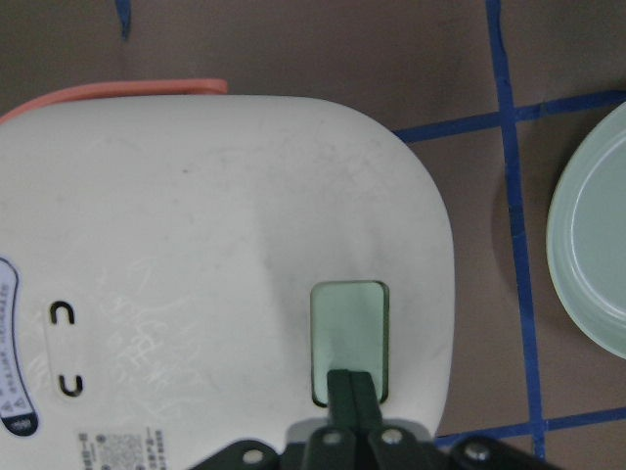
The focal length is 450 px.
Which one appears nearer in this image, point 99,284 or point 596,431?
point 99,284

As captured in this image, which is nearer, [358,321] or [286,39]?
[358,321]

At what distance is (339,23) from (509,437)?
0.337m

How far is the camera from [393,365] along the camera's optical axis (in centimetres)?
15.2

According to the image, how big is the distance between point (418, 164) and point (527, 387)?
0.276 m

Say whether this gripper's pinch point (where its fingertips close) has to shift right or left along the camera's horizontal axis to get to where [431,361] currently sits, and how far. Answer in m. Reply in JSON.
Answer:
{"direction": "right", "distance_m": 0.028}

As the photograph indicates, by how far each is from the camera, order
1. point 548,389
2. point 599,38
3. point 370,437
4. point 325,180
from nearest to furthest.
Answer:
point 370,437 → point 325,180 → point 599,38 → point 548,389

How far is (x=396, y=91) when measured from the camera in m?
0.315

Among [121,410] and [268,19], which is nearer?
[121,410]

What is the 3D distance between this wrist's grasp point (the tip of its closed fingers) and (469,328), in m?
0.213

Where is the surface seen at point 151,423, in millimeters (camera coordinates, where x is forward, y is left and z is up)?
(154, 56, -64)

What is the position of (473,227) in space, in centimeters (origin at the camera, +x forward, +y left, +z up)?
(33.0, -11.5, 0.5)

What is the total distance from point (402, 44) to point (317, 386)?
24.6 centimetres

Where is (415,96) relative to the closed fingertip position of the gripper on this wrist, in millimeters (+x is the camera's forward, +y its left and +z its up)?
(155, -58, 154)

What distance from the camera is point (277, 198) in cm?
14.2

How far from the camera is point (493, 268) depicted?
0.336 m

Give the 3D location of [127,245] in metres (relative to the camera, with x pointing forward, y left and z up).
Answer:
(0.145, 0.060, -0.003)

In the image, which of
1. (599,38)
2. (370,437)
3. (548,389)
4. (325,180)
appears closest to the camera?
(370,437)

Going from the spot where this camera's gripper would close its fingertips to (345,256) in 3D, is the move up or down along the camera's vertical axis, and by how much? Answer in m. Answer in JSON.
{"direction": "up", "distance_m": 0.051}

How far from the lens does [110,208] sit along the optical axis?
0.471 feet

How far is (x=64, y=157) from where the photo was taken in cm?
14.4

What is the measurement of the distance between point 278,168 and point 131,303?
6.4 cm

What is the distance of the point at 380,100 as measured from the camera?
12.44 inches

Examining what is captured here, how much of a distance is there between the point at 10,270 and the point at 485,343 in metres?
0.312

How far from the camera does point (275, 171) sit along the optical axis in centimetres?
14.2

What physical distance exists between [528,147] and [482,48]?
0.247 ft

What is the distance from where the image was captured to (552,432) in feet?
1.178
